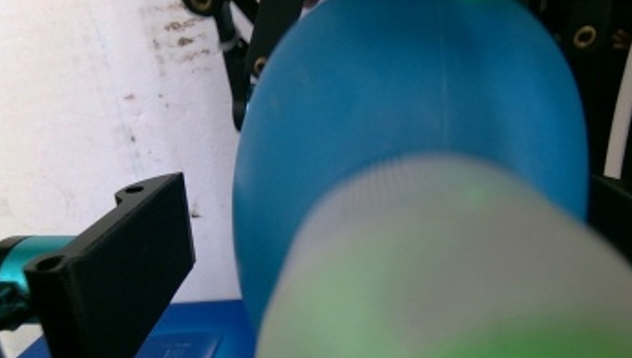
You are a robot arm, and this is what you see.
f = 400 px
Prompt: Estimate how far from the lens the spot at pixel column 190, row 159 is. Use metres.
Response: 0.315

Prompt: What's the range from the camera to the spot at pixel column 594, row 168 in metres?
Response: 0.353

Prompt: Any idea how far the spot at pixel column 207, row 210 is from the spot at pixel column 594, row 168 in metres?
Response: 0.351

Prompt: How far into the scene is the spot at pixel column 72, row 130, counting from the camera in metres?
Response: 0.313

